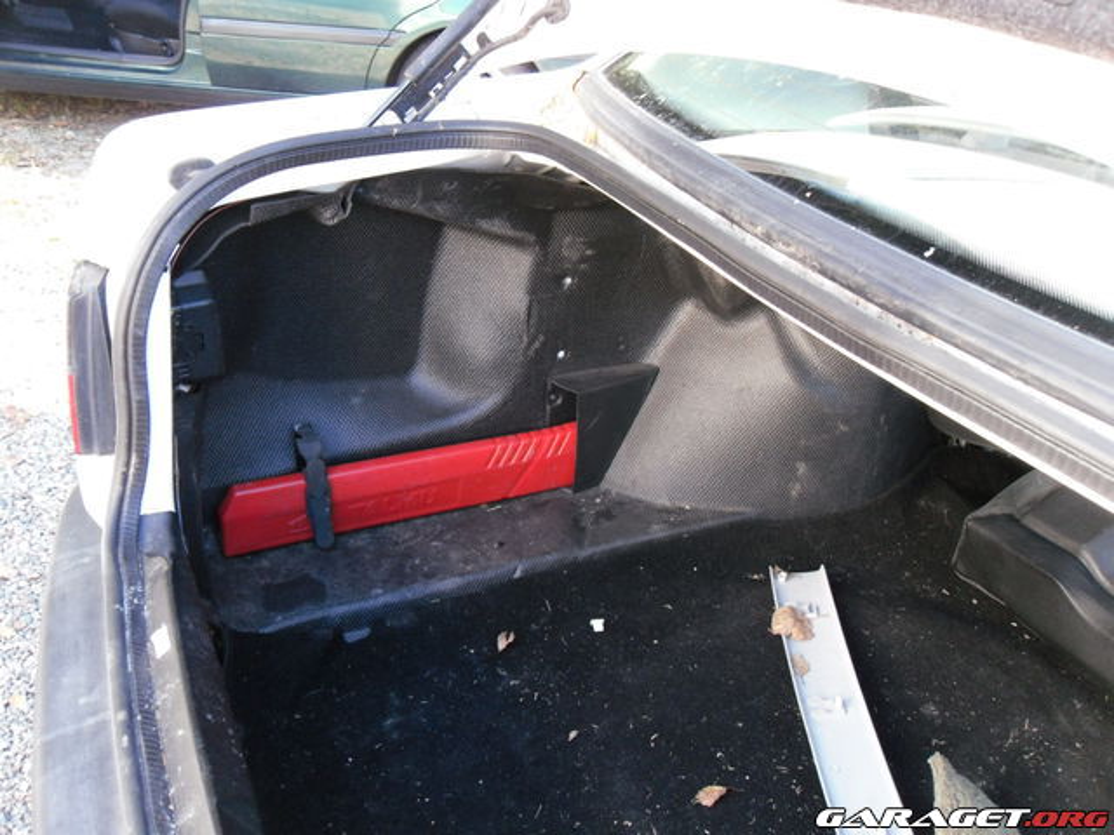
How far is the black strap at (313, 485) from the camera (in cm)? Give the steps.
Endpoints: (305, 423), (327, 548)
Real size ~ 14.2 cm
Apparent size = sqrt((327 - 305)**2 + (548 - 423)**2) = 127 px
Focal length ~ 1130 px
Distance from the camera = focal length * real size / apparent size = 1130 * 14.2 / 127 = 126.3 cm
